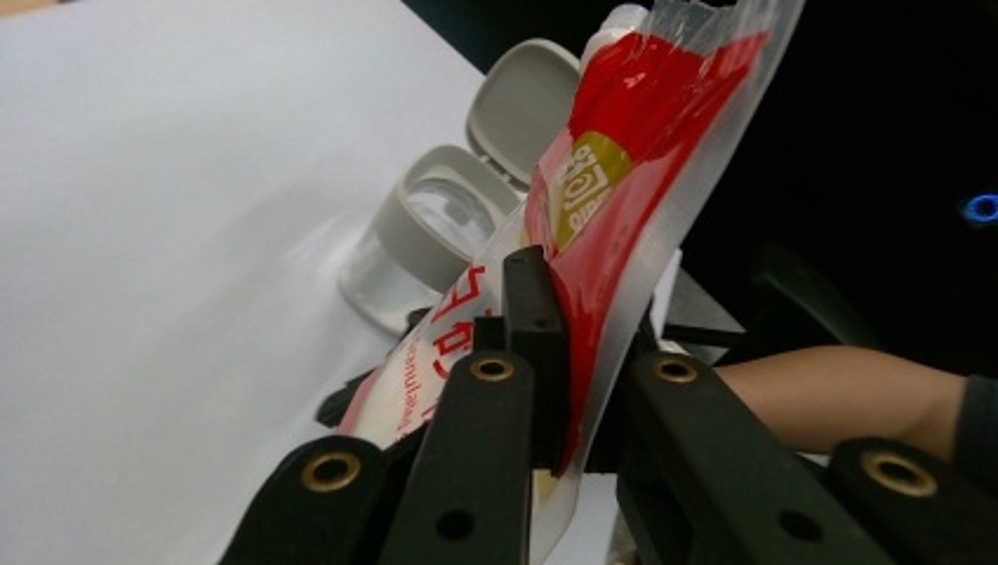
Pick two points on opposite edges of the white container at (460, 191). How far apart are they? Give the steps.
Physical span ≈ 19.7 cm
Edges: (363, 313), (568, 53)
Apparent span = sqrt((568 - 363)^2 + (313 - 53)^2) = 331 px
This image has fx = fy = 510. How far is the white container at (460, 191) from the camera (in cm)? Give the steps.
Depth = focal length * physical span / apparent span = 510 * 19.7 / 331 = 30.4 cm
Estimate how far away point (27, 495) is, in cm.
21.0
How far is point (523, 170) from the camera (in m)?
0.32
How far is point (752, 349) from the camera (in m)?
0.56
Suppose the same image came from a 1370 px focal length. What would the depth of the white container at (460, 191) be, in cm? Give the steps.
Depth = focal length * physical span / apparent span = 1370 * 19.7 / 331 = 81.5 cm
